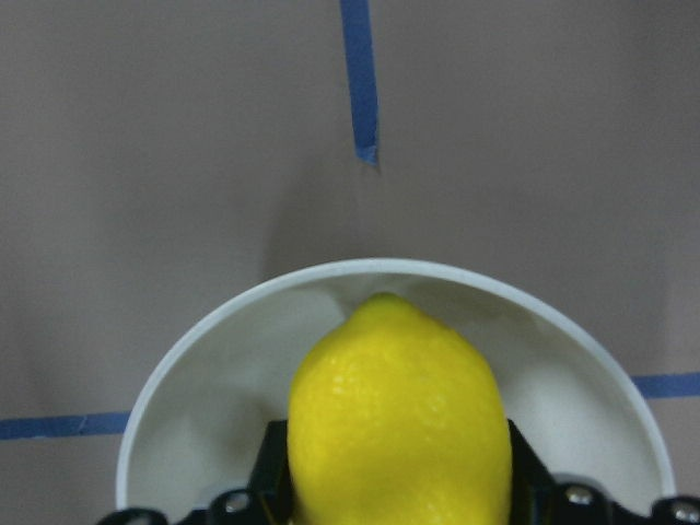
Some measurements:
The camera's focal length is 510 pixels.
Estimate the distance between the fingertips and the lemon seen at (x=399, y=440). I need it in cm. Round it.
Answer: 3 cm.
